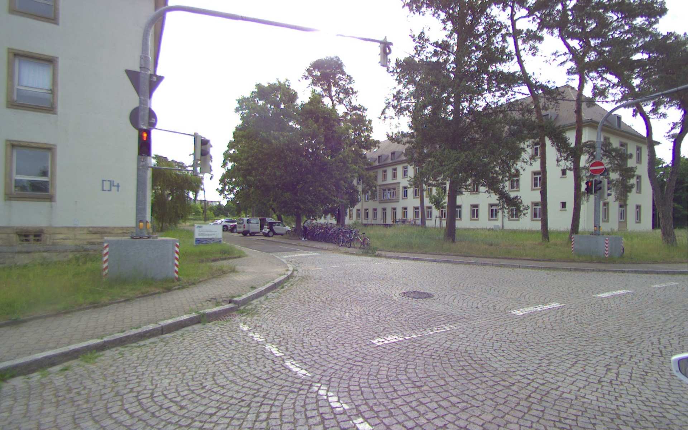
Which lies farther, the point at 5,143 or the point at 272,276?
the point at 5,143

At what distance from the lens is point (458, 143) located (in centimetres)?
1828

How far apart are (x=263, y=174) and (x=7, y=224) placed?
1566 centimetres

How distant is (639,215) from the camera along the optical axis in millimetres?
44629

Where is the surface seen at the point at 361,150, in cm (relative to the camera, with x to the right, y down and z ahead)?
(274, -1233, 6740)

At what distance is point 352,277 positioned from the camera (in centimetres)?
953

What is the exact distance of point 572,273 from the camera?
10.5m

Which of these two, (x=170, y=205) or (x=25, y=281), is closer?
(x=25, y=281)

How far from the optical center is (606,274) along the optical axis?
10.3 m

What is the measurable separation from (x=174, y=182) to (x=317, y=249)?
23759 millimetres

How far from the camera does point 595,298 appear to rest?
22.9 ft

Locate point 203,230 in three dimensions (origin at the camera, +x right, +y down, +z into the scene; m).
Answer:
(-7.08, 0.60, 17.46)

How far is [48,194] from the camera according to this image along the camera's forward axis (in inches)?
564

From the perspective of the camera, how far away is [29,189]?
14166 millimetres

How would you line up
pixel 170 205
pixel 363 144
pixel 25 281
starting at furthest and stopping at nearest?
pixel 363 144 > pixel 170 205 > pixel 25 281

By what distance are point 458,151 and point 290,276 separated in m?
10.5

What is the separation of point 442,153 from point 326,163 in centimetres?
1226

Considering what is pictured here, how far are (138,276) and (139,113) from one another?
139 inches

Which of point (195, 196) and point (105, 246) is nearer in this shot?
point (105, 246)

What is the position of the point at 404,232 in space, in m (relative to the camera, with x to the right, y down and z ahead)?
(3.86, 0.97, 23.50)

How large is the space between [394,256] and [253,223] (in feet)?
81.9

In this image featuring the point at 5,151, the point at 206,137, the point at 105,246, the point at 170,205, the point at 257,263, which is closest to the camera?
the point at 105,246

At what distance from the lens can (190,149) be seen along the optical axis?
8757mm
